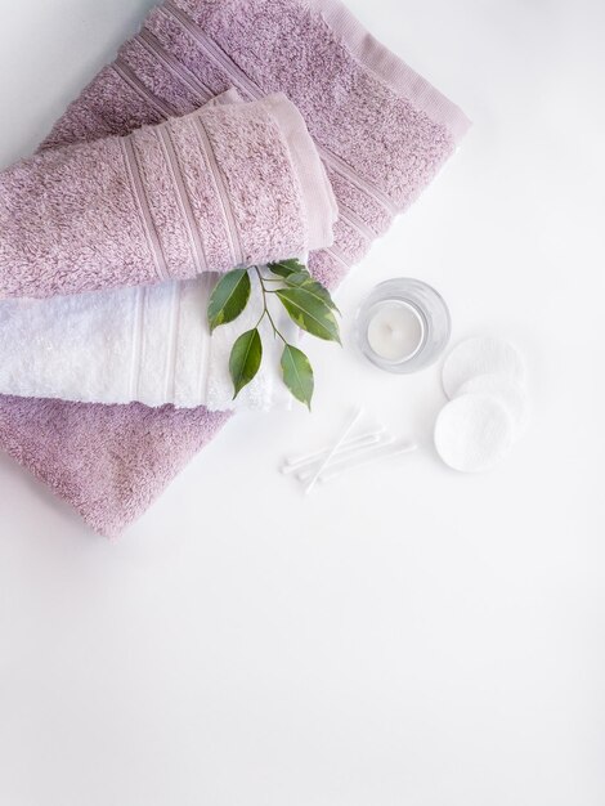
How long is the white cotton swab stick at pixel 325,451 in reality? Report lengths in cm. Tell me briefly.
8.0 cm.
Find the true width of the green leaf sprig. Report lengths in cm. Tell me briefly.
10.1 cm, roughly.
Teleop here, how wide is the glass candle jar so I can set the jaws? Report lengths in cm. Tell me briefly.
Around 6.9 cm, I'd say.
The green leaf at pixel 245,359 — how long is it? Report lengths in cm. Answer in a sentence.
It's 4.9 cm long.
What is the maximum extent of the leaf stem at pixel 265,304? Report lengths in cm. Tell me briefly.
5.6 cm, roughly.
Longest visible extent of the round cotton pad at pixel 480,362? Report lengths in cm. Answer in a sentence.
My estimate is 5.6 cm.
